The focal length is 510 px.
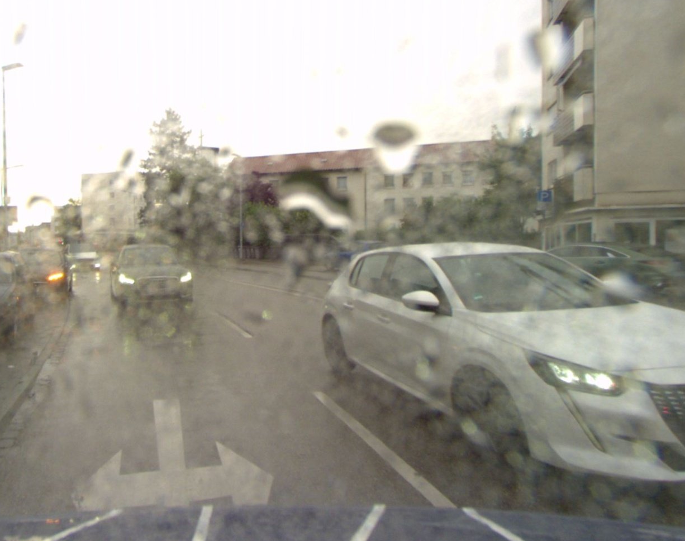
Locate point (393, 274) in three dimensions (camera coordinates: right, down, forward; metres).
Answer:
(0.40, 0.03, 5.01)

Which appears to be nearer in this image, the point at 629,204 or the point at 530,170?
the point at 629,204

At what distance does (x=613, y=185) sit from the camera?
70.1 ft

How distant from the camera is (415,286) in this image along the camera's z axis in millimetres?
4356

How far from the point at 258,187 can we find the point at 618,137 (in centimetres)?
3433

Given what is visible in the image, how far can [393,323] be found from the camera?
472 centimetres

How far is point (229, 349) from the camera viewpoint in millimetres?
7606

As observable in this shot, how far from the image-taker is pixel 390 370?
4680mm

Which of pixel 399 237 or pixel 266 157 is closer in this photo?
pixel 399 237

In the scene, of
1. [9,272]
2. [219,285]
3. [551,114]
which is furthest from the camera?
[551,114]

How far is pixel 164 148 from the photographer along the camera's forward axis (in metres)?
52.7

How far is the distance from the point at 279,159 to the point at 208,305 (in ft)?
166

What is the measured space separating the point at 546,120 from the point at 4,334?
29.2m

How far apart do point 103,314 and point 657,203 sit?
19.4 meters

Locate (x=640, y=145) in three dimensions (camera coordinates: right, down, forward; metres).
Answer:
(9.93, -4.45, 21.14)

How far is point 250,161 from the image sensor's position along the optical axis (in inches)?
2406

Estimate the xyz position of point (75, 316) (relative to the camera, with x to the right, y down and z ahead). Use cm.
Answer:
(-608, 109, 1054)

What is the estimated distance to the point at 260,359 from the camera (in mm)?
7113

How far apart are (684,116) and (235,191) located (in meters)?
36.6

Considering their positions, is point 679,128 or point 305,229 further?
point 305,229

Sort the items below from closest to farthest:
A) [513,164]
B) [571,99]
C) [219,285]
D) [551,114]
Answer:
[219,285], [571,99], [551,114], [513,164]

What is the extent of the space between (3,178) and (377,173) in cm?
4423

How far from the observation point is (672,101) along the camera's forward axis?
20936mm
